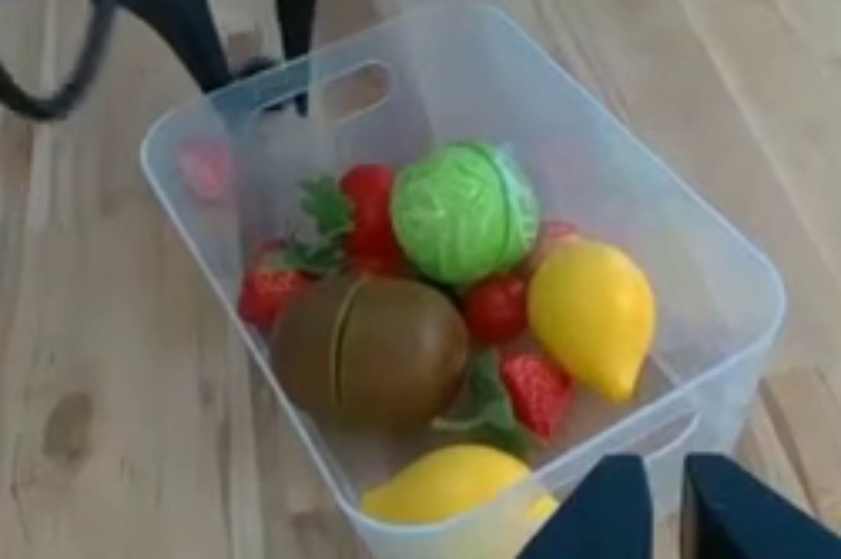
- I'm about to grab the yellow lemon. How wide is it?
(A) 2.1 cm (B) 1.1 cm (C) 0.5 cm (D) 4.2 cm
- D
